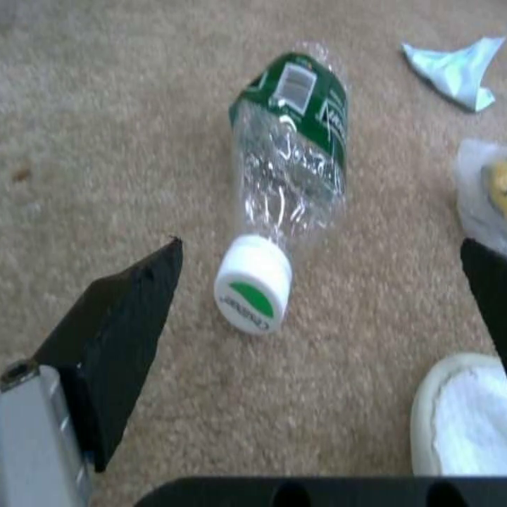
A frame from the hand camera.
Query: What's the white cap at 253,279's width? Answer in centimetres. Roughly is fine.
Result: roughly 3 centimetres
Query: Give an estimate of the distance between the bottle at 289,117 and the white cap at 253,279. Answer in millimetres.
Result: roughly 95 millimetres
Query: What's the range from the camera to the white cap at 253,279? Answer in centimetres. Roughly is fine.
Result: roughly 14 centimetres
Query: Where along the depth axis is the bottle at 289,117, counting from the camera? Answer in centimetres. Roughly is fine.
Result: roughly 21 centimetres
